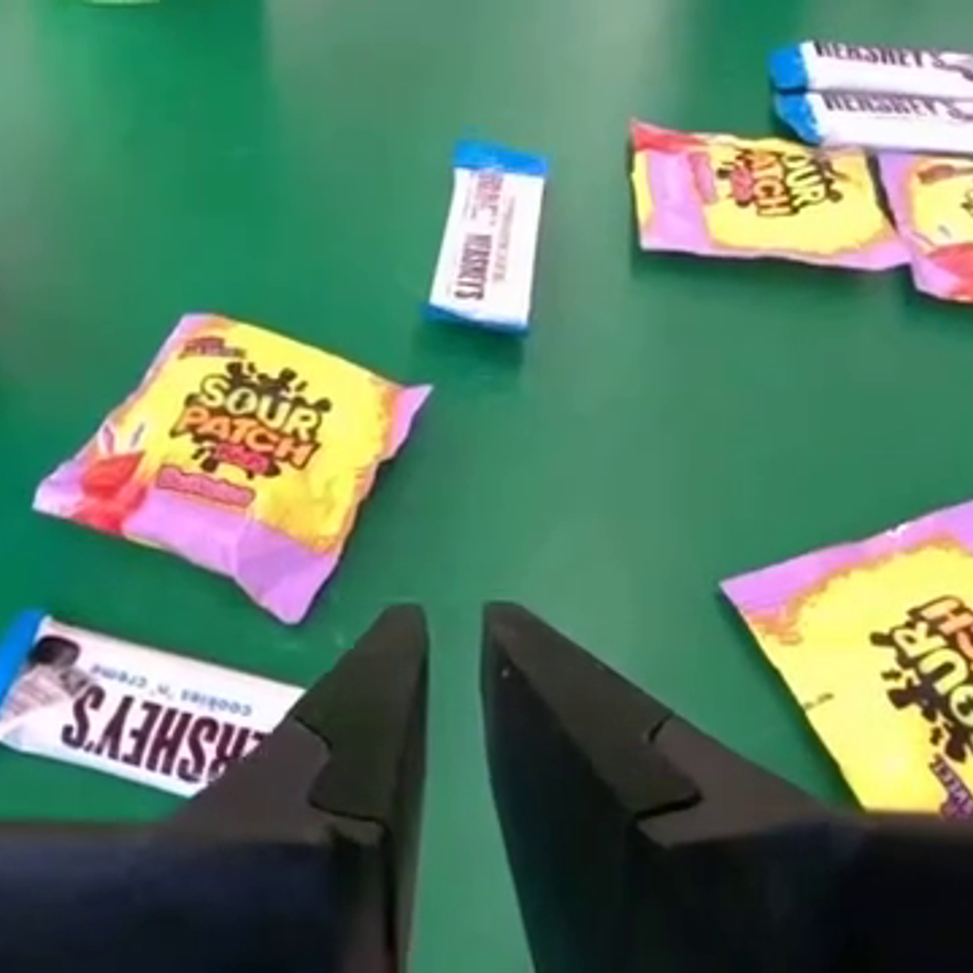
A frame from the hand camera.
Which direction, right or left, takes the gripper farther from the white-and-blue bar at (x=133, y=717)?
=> right
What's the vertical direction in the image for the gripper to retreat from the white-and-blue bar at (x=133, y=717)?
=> up
